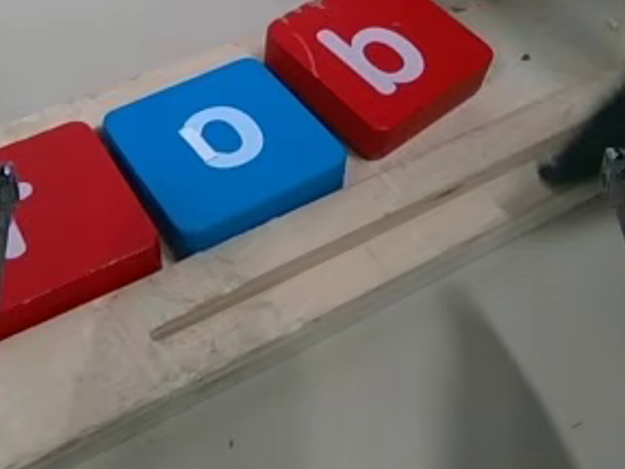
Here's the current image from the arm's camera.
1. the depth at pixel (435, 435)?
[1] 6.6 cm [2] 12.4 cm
2
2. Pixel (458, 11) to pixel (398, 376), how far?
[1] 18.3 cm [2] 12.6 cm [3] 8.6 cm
3
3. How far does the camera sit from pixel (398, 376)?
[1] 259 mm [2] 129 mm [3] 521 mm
2
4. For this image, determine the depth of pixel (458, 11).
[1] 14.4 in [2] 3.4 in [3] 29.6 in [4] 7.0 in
4
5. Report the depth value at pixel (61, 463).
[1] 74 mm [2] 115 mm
2
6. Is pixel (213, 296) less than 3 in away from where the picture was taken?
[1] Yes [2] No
2
